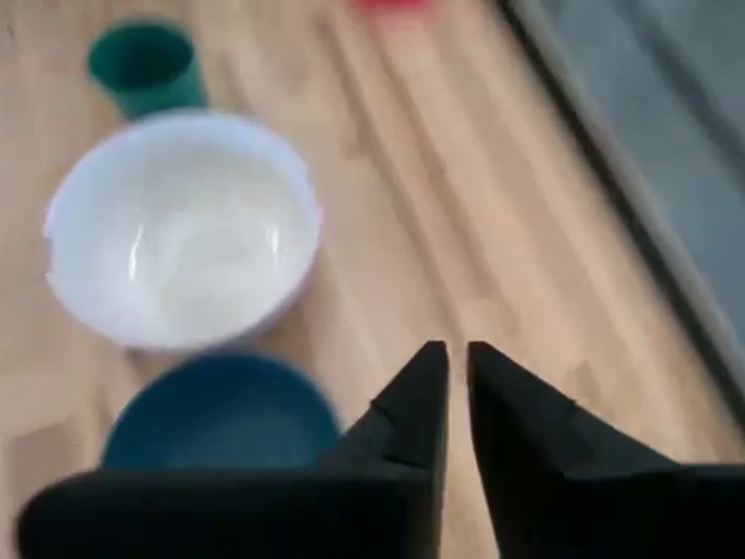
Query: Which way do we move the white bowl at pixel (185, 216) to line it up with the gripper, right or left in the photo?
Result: Right
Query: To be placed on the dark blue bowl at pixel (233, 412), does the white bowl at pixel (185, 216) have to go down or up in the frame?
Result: Down
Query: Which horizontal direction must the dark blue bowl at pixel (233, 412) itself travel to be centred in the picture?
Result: Right
